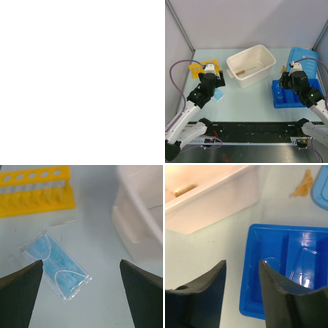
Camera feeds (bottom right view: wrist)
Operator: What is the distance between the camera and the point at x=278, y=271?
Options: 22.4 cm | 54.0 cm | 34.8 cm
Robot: 34.8 cm
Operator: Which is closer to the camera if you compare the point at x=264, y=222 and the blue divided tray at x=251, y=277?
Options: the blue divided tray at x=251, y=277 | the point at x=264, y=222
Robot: the blue divided tray at x=251, y=277
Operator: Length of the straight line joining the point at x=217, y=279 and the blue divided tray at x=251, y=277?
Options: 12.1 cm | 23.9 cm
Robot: 23.9 cm
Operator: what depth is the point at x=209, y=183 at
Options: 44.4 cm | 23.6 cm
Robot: 23.6 cm
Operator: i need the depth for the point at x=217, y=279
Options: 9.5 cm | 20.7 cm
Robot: 9.5 cm
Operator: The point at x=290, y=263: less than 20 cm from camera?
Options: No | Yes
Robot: No
